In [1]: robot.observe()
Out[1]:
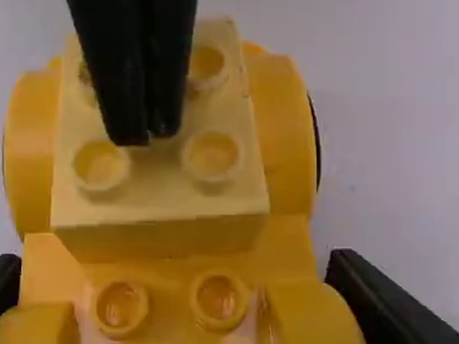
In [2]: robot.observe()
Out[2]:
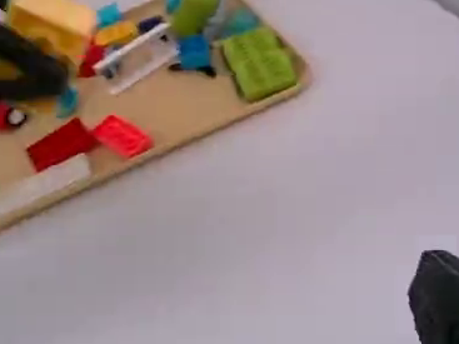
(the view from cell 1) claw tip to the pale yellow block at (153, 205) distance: 29 millimetres
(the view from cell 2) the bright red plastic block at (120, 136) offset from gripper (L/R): Left by 60 millimetres
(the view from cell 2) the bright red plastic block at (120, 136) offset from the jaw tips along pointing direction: 356 millimetres
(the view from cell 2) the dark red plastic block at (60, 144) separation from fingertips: 414 millimetres
